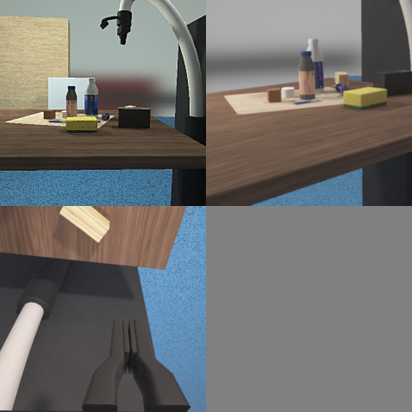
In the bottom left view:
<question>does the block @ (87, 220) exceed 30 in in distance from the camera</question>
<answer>No.</answer>
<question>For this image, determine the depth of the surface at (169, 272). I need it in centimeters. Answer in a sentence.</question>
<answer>Looking through the camera, the surface at (169, 272) is about 122.9 cm away.</answer>
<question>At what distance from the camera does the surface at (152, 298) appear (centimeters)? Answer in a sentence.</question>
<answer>Along the camera's viewing axis, the surface at (152, 298) is 138.0 cm out.</answer>
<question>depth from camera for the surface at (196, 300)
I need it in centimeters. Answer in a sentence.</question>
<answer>From where the picture was taken, the surface at (196, 300) is about 137.1 cm away.</answer>
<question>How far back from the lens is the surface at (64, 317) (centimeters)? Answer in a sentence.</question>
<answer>The camera sees the surface at (64, 317) at a depth of 56.4 cm.</answer>
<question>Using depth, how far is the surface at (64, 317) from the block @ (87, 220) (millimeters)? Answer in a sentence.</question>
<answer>The estimated distance from the block @ (87, 220) to the surface at (64, 317) is 305 mm.</answer>
